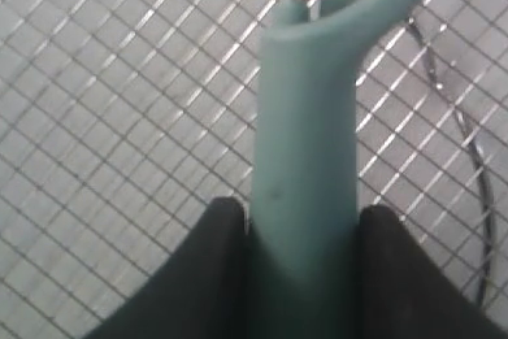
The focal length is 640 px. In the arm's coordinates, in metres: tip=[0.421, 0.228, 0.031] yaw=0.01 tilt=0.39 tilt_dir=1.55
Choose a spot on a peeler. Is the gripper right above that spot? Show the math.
Peeler: at (304, 125)
Going straight down, the gripper lands at: (299, 251)
Offset right in the image ~ 0.000 m
Offset up in the image ~ 0.024 m
Image right, in the arm's axes = (cos(yaw), sin(yaw)) = (cos(0.01), sin(0.01)) = (1.000, 0.010)
Image up, in the arm's axes = (-sin(yaw), cos(yaw)) = (-0.010, 1.000)
Move = offset right * image right + offset up * image up = 0.000 * (1.000, 0.010) + 0.024 * (-0.010, 1.000) = (0.000, 0.024) m
New position = tip + move = (0.421, 0.228) + (0.000, 0.024) = (0.421, 0.252) m
Length of the move = sqrt(0.000**2 + 0.024**2) = 0.024 m
Lined up (within 0.02 m)? 0.024 >= 0.02, so no
